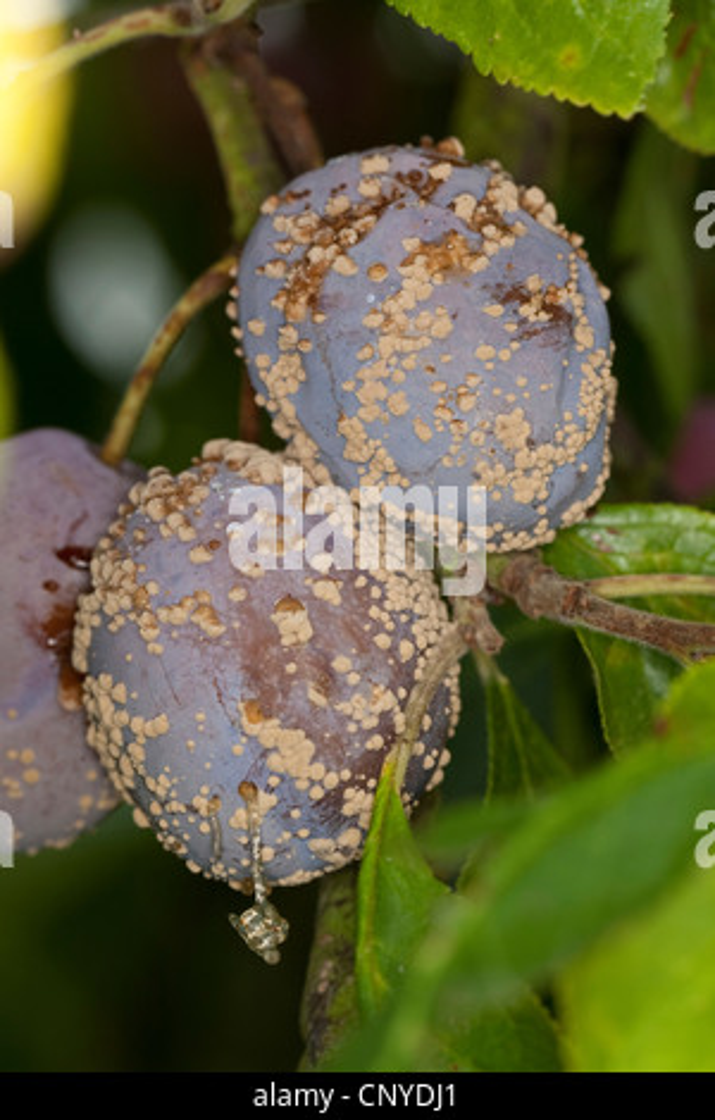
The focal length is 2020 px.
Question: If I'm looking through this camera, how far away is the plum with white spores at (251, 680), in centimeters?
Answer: The distance between the lens and the plum with white spores at (251, 680) is 20.6 centimeters.

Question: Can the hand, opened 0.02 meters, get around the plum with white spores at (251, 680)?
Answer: No.

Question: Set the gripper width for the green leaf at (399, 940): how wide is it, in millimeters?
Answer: The green leaf at (399, 940) has a width of 28 millimeters.

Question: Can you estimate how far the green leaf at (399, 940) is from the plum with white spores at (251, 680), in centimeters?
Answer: The vector from the plum with white spores at (251, 680) to the green leaf at (399, 940) has a length of 3.1 centimeters.

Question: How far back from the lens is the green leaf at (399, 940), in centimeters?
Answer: The green leaf at (399, 940) sits 19.4 centimeters from the camera.

